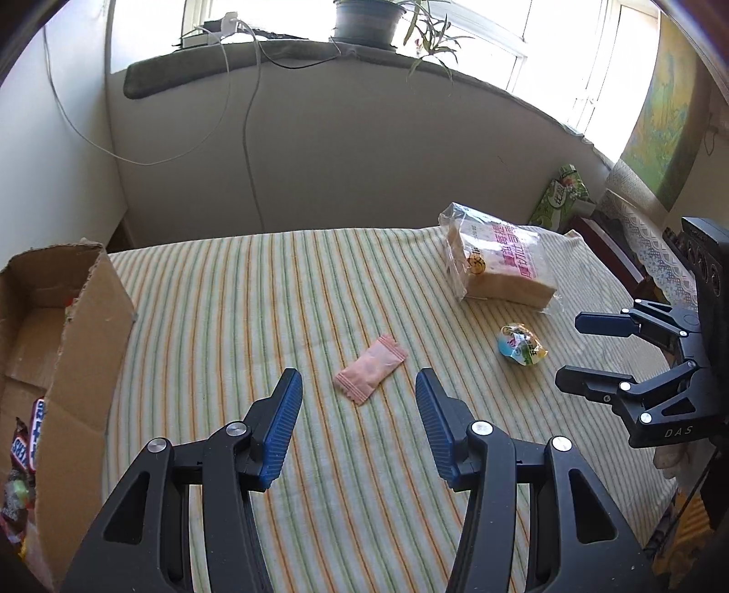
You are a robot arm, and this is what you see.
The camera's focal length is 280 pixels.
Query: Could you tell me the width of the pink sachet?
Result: To fit around the pink sachet, the fingers should spread 0.020 meters.
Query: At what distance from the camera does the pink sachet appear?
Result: The camera depth at the pink sachet is 0.174 meters.
